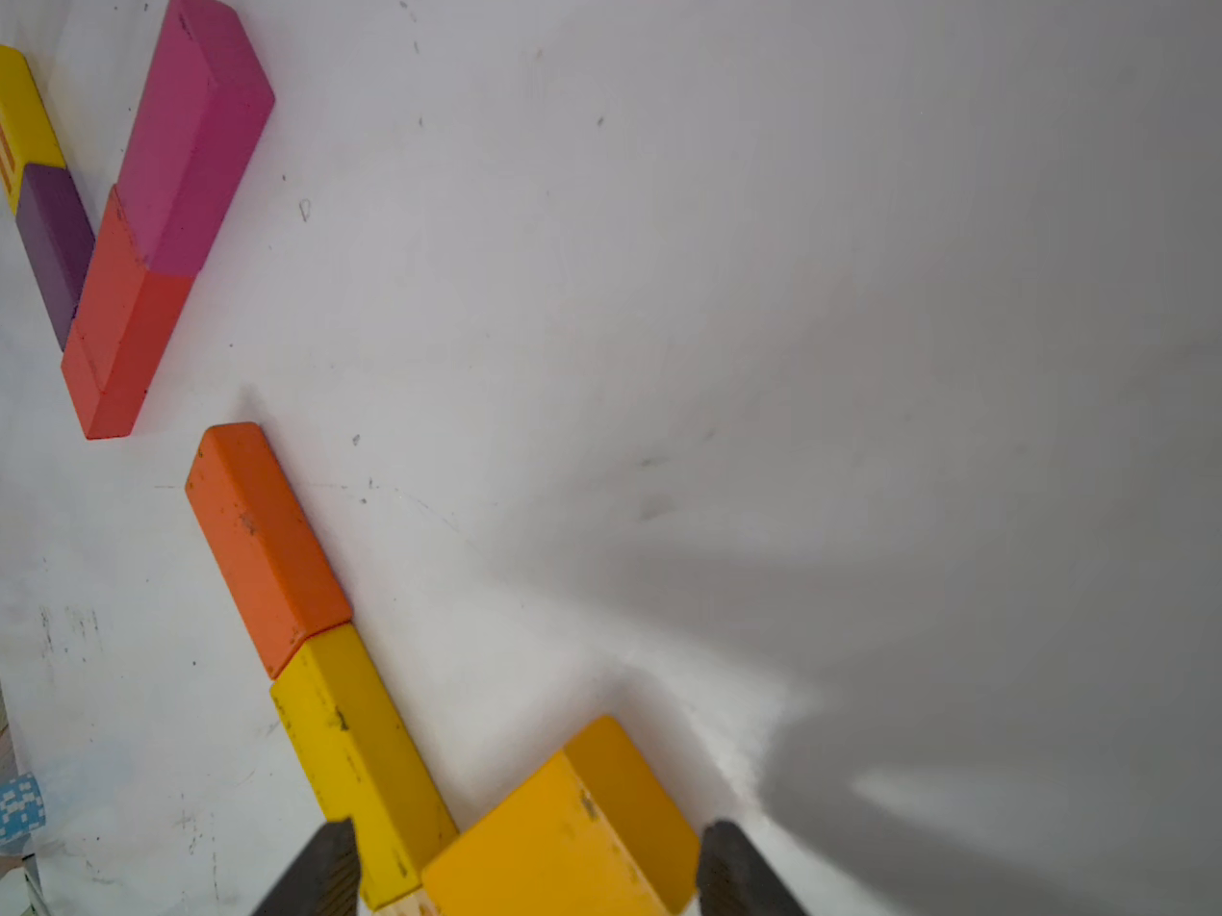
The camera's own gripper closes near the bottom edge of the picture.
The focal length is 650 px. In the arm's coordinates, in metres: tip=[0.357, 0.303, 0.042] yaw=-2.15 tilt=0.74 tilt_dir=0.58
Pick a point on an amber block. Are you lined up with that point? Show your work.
Amber block: at (551, 875)
Where the gripper would land if lowered vertically: (584, 815)
Error right in the picture ≈ -0.007 m
Error up in the picture ≈ -0.014 m
Picture right, in the arm's axes = (cos(yaw), sin(yaw)) = (cos(-2.15), sin(-2.15)) = (-0.547, -0.837)
Picture up, in the arm's axes = (-sin(yaw), cos(yaw)) = (0.837, -0.547)
Move = error right × picture right + error up × picture up = -0.007 × (-0.547, -0.837) + (-0.014) × (0.837, -0.547) = (-0.008, 0.014) m
Goal = tip + move = (0.357, 0.303) + (-0.008, 0.014) = (0.349, 0.317) m
Distance to move = √((-0.008)² + 0.014²) = 0.016 m
Lined up (within 0.02 m)? 0.016 < 0.02, so yes
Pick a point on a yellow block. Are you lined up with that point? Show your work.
Yellow block: at (360, 753)
Where the gripper would land if lowered vertically: (584, 815)
Error right in the picture ≈ -0.062 m
Error up in the picture ≈ -0.014 m (measured in the arm's xy plane; from this camera angle, the point appears above the landing spot)
Picture right, in the arm's axes = (cos(yaw), sin(yaw)) = (cos(-2.15), sin(-2.15)) = (-0.547, -0.837)
Picture up, in the arm's axes = (-sin(yaw), cos(yaw)) = (0.837, -0.547)
Move = error right × picture right + error up × picture up = -0.062 × (-0.547, -0.837) + (-0.014) × (0.837, -0.547) = (0.022, 0.060) m
Goal = tip + move = (0.357, 0.303) + (0.022, 0.060) = (0.379, 0.363) m
Distance to move = √(0.022² + 0.060²) = 0.064 m
Lined up (within 0.02 m)? 0.064 ≥ 0.02, so no
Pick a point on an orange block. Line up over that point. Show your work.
Orange block: at (267, 545)
Where the gripper would land if lowered vertically: (584, 815)
Error right in the picture ≈ -0.096 m
Error up in the picture ≈ 0.026 m
Picture right, in the arm's axes = (cos(yaw), sin(yaw)) = (cos(-2.15), sin(-2.15)) = (-0.547, -0.837)
Picture up, in the arm's axes = (-sin(yaw), cos(yaw)) = (0.837, -0.547)
Move = error right × picture right + error up × picture up = -0.096 × (-0.547, -0.837) + 0.026 × (0.837, -0.547) = (0.074, 0.066) m
Goal = tip + move = (0.357, 0.303) + (0.074, 0.066) = (0.431, 0.369) m
Distance to move = √(0.074² + 0.066²) = 0.099 m
Lined up before the move (within 0.02 m)? 0.099 ≥ 0.02, so no
